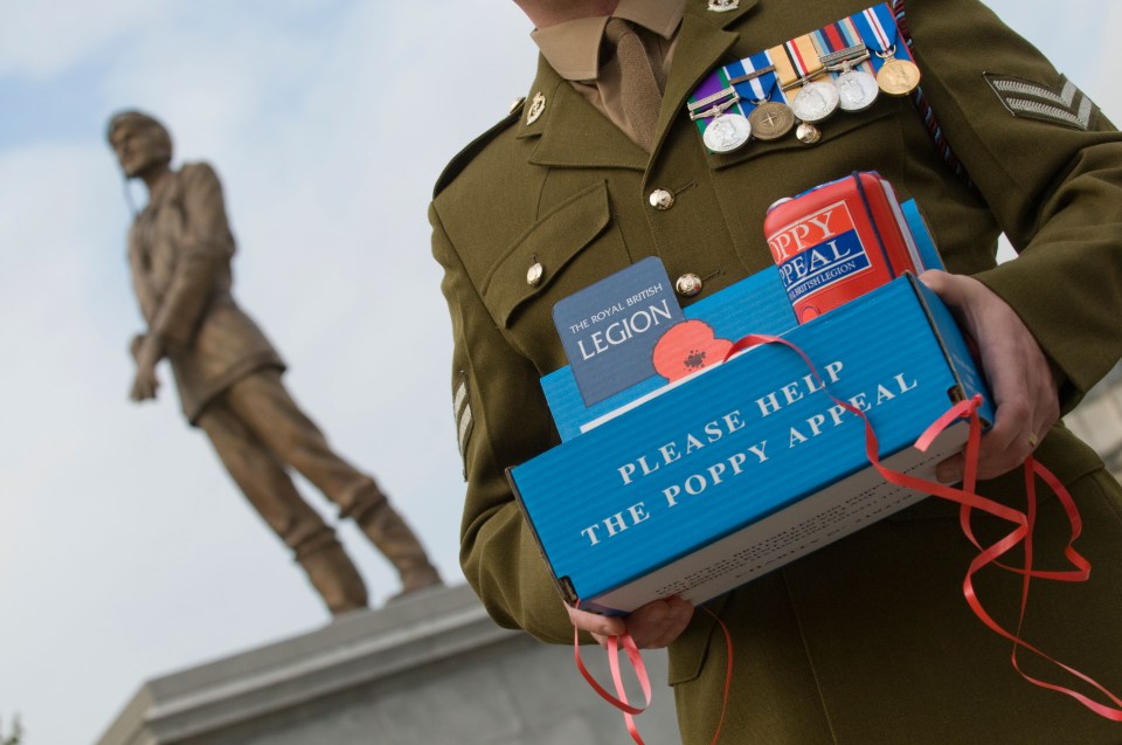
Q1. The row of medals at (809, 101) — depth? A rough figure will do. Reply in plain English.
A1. About 1.7 m from the camera.

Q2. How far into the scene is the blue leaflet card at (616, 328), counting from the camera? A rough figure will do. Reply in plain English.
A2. Approximately 1.6 m.

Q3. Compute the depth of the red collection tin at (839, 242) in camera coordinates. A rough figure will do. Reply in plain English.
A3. The red collection tin at (839, 242) sits about 1.5 m away.

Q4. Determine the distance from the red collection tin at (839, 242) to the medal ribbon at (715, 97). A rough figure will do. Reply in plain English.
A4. The distance is about 0.3 m.

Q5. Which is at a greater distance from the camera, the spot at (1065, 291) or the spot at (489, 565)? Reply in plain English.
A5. The spot at (489, 565) sits farther back.

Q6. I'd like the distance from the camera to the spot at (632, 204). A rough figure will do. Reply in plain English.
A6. Its depth is about 1.7 m.

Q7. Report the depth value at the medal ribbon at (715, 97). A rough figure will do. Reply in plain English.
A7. I'd estimate 1.7 m.

